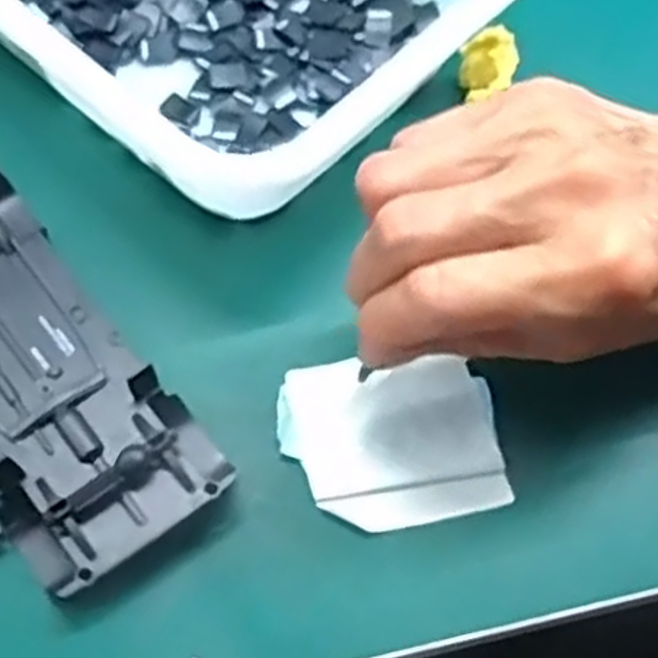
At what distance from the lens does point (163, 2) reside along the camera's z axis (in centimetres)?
43.3

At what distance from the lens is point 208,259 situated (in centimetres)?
37.8

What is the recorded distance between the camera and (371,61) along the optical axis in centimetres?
42.7

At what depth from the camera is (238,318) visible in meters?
0.365

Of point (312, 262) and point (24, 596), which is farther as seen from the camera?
point (312, 262)

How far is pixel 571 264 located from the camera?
26.9cm

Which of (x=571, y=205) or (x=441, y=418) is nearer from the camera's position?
(x=571, y=205)

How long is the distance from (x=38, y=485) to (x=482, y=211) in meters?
0.167

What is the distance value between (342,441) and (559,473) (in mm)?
80

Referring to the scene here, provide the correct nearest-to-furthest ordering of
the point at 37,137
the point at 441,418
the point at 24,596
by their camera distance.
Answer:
the point at 24,596
the point at 441,418
the point at 37,137

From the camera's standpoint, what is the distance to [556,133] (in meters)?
0.283

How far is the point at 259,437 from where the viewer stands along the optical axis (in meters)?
0.335

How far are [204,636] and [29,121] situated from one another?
0.765 ft

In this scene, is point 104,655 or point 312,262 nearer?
point 104,655

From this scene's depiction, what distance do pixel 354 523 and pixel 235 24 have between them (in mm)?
233

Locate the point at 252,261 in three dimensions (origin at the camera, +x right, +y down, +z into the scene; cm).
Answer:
(-3.1, -2.6, 37.5)

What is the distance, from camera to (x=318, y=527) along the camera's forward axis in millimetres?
322

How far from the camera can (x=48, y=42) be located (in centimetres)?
34.4

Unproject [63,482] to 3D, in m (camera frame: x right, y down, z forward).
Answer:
(-0.091, 0.052, 0.302)

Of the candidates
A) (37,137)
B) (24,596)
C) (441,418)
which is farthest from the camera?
(37,137)

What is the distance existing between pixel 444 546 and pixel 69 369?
14.9 centimetres

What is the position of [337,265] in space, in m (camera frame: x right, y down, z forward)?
(0.002, -0.023, 0.366)

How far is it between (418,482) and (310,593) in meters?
0.057
